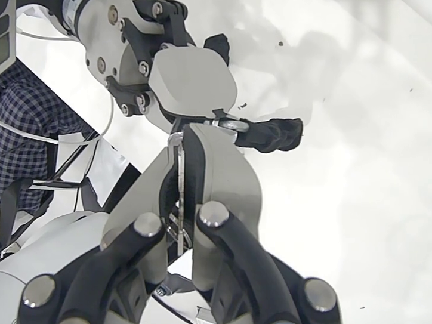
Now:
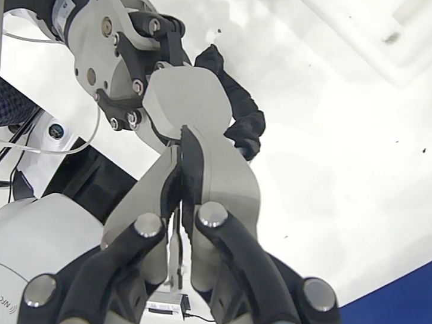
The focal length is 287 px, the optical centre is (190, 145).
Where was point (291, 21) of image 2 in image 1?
[383, 29]
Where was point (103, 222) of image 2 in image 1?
hidden
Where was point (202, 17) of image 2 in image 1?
[258, 28]
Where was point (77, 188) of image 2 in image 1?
hidden
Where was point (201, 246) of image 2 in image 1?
on the gripper
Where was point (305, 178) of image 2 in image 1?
[393, 238]
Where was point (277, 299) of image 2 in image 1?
on the gripper
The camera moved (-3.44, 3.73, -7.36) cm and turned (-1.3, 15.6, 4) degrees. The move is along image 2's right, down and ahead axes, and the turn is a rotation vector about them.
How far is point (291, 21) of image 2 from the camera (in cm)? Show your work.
Match in image 1: (383, 29)
Lens distortion: too large to triangulate
Depth ≈ 37.0 cm
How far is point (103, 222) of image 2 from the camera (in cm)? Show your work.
Match in image 1: hidden, so can't triangulate
Depth ≈ 97.8 cm
